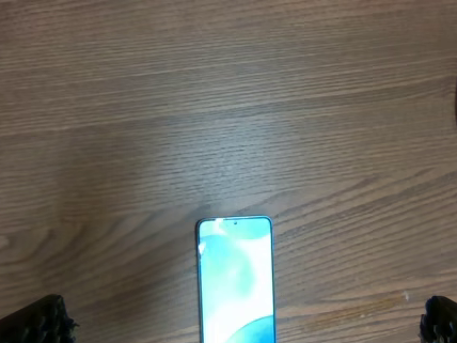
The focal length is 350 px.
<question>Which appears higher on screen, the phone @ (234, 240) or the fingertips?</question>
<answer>the phone @ (234, 240)</answer>
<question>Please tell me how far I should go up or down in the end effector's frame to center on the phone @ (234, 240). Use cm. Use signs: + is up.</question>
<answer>-12.1</answer>
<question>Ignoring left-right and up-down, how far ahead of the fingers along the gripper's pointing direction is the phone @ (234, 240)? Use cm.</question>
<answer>21.6</answer>
